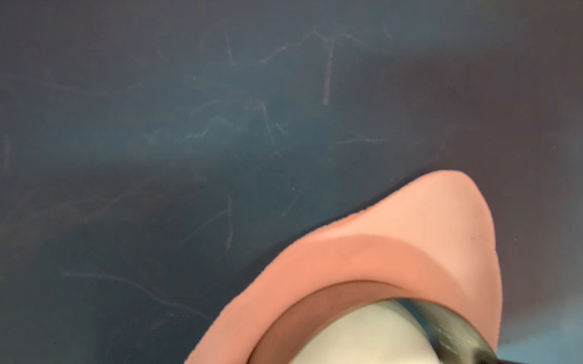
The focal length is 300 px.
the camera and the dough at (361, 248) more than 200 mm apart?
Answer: no
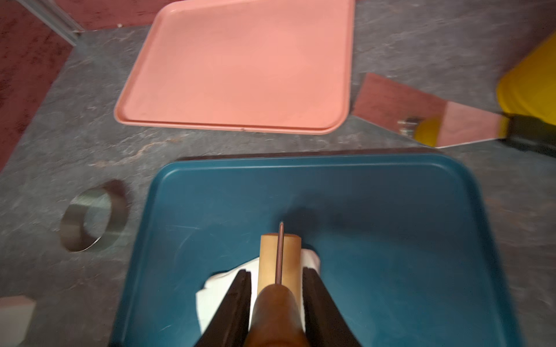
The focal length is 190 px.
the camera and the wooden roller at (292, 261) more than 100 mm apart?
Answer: yes
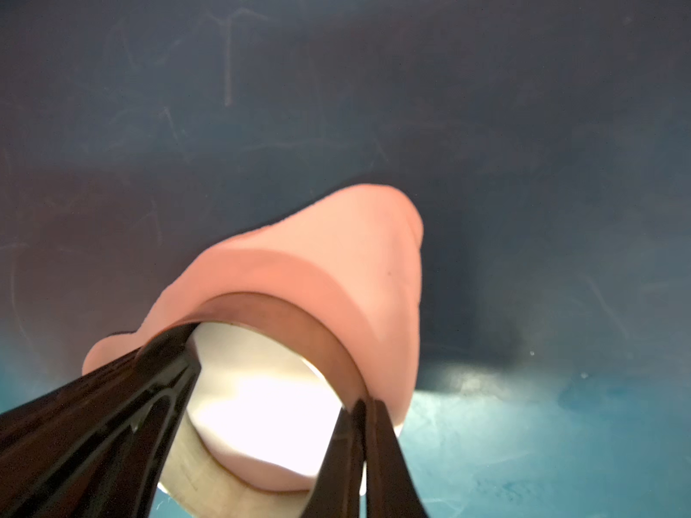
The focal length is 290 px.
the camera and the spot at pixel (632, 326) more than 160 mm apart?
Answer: no
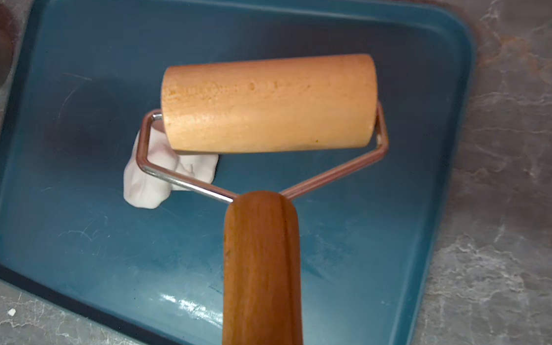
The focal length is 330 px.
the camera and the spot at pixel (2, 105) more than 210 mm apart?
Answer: yes
